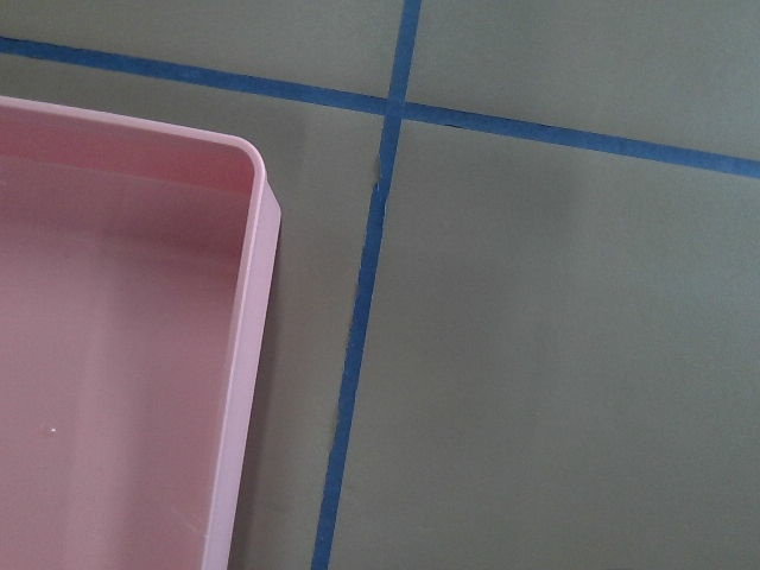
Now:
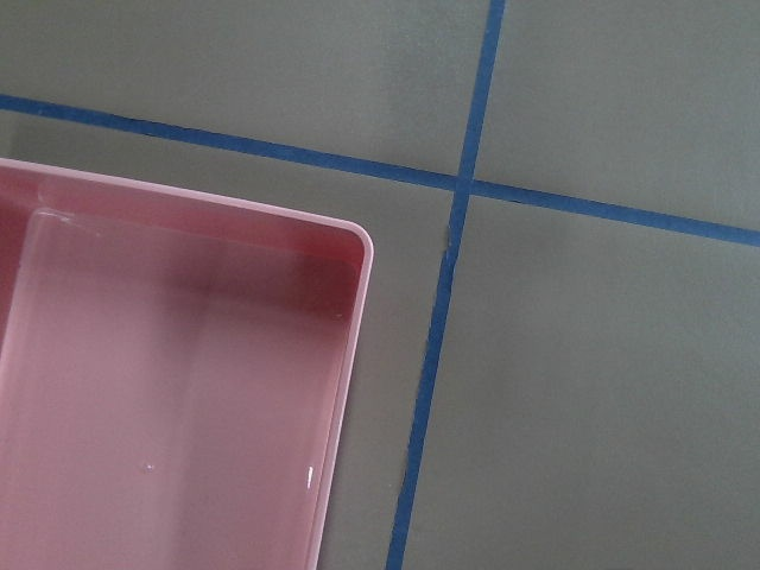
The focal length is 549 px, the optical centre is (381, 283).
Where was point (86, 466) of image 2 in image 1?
out of view
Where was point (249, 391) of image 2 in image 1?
[160, 344]
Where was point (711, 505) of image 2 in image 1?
[668, 454]
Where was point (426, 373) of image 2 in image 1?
[357, 320]
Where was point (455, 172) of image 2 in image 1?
[384, 94]
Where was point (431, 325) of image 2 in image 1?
[361, 267]
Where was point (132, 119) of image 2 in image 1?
[14, 39]
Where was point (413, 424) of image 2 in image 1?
[344, 376]
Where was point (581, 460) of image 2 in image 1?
[527, 409]
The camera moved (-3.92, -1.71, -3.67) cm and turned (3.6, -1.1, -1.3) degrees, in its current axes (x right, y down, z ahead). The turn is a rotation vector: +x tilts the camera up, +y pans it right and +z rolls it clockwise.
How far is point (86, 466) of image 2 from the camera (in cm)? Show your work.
In image 1: out of view, so can't triangulate
Depth: about 36.0 cm
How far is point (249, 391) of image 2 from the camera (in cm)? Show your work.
In image 1: (160, 344)
Lens distortion: small
With the camera's turn undone = (160, 344) rotated by (-3.6, 1.1, 1.3) degrees = (169, 374)
Disparity in x = 169 - 249 = -80 px
Pixels from centre = 169 - 381 = -212 px
Depth = (focal length * move right - pixels from centre * move ahead) / disparity = (549 * (-3.92) - (-212) * (-3.67)) / (-80) = (-2152.08 - 778.04) / (-80) = -2930.12 / (-80) = 36.6 cm
